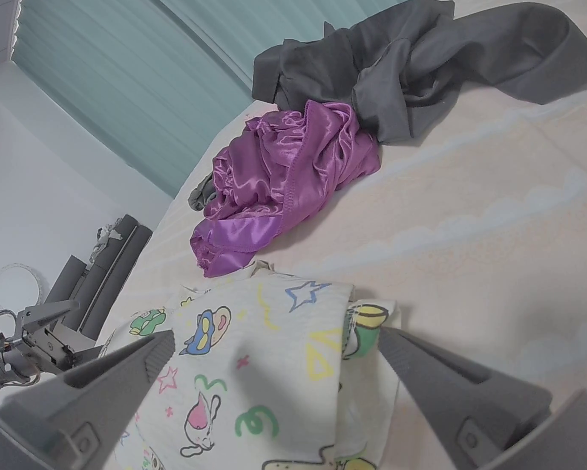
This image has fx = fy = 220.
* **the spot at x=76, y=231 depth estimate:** 1.480 meters
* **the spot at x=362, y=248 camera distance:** 0.154 meters
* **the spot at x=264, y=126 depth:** 0.263 meters
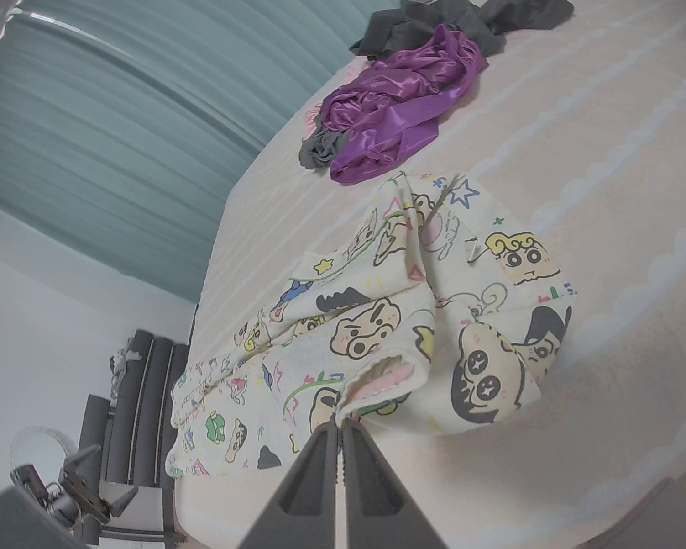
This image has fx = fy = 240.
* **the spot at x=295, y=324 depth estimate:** 0.199 meters
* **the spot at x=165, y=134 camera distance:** 1.169 meters
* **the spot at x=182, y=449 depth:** 0.293 meters
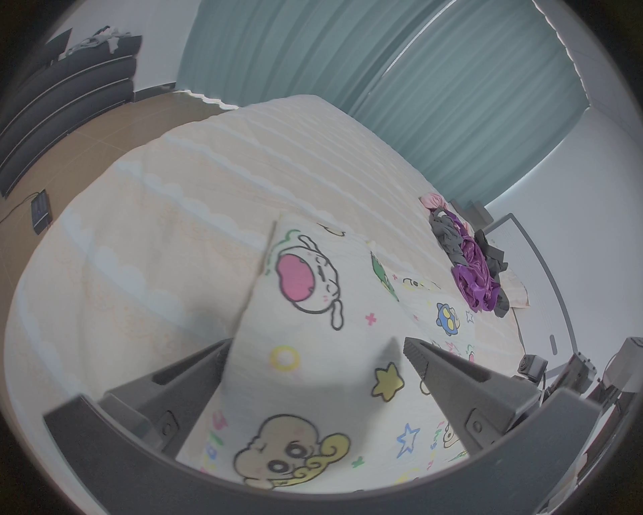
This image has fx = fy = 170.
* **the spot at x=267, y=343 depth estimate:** 0.065 meters
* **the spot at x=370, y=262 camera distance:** 0.118 meters
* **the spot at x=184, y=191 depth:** 0.120 meters
